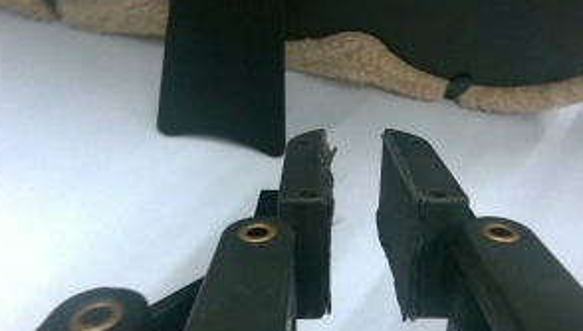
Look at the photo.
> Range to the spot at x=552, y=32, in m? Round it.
0.17 m
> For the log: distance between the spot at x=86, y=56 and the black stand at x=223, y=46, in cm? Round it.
7 cm
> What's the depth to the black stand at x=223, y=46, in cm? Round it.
18 cm
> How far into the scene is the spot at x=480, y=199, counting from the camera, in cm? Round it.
17 cm
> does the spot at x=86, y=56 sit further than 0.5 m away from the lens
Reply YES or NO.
NO
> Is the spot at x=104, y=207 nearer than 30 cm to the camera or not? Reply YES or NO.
YES
